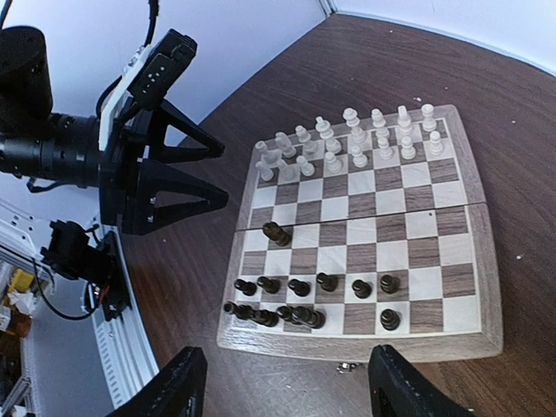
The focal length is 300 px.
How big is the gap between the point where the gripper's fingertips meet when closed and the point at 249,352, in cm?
21.7

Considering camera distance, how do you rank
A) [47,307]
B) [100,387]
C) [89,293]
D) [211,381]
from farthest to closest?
[47,307] > [89,293] > [100,387] > [211,381]

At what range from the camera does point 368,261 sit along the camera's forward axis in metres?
0.27

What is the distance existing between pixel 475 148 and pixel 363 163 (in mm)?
143

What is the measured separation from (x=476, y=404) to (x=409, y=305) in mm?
119

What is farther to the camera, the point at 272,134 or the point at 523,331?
the point at 272,134

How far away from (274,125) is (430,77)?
0.26 m

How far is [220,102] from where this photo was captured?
25.21 inches

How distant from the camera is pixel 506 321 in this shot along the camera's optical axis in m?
0.20

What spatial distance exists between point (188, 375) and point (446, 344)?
21.8cm

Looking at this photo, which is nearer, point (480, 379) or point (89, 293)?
point (480, 379)

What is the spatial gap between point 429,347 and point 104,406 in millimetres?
485

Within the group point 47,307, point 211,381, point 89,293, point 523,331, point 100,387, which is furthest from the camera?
point 47,307

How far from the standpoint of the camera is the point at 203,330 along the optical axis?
34.5cm

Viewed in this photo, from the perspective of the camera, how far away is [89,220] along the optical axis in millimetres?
641

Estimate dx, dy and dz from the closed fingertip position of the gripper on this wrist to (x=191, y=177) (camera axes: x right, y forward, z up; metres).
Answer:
(-0.069, 0.119, 0.076)

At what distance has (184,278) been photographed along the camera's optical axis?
0.40 meters

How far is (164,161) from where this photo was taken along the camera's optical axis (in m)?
0.27

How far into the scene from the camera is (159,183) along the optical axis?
19.4 cm

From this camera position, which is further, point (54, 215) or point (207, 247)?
point (54, 215)

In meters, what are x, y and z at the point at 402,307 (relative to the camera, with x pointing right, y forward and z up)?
(0.107, 0.237, -0.090)

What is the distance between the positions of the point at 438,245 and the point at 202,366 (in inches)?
9.20

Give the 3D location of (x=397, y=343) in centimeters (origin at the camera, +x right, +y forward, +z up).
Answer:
(10.0, 22.3, -11.9)

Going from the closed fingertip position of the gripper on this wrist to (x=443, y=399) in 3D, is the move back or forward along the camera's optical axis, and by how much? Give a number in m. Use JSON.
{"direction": "back", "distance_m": 0.036}

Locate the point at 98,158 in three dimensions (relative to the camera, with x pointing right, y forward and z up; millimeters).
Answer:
(-136, 188, 35)

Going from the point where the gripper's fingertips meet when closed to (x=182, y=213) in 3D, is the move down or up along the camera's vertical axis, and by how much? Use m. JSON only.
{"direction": "up", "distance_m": 0.049}

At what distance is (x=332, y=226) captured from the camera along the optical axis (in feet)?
1.01
